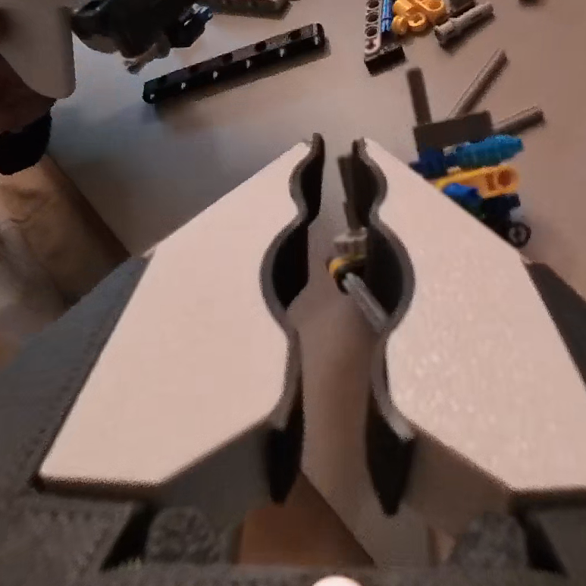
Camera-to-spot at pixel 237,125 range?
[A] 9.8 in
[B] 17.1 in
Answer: A
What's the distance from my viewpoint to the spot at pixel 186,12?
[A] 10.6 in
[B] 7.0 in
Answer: B
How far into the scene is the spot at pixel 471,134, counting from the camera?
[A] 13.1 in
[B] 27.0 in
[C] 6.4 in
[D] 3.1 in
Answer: C
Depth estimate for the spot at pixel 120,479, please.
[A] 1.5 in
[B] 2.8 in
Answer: B
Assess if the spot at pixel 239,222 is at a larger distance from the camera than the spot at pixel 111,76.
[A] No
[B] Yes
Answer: A
